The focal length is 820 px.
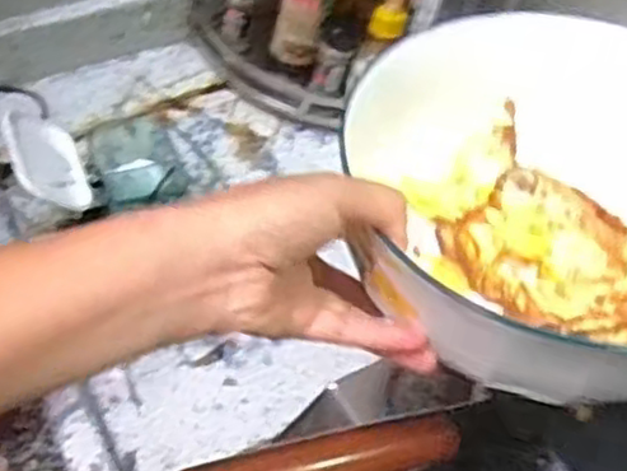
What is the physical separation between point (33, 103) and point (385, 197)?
2.172 feet

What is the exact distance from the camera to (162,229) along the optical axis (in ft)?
0.968

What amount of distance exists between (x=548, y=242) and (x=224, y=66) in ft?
2.005

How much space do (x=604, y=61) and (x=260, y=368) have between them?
42.6 centimetres

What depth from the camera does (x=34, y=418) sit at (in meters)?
0.663

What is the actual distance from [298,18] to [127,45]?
0.713 feet

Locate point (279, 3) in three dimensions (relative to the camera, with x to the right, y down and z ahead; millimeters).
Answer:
(-40, -256, 899)

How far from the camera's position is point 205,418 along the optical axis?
2.327 feet

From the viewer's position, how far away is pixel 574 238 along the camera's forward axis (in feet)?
1.405

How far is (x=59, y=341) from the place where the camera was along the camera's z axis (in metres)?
0.273

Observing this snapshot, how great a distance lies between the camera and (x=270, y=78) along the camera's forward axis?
0.946 meters

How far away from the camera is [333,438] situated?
45.9 centimetres

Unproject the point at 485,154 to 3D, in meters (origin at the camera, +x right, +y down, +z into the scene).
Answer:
(0.087, -0.043, 0.449)

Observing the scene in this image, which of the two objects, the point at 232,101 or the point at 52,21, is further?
the point at 232,101

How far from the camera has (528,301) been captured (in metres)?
0.410

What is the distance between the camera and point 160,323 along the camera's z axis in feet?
0.974

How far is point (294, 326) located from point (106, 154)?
55.4 centimetres

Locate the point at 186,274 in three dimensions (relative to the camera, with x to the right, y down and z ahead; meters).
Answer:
(-0.047, 0.014, 0.294)

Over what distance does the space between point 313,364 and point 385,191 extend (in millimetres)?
458
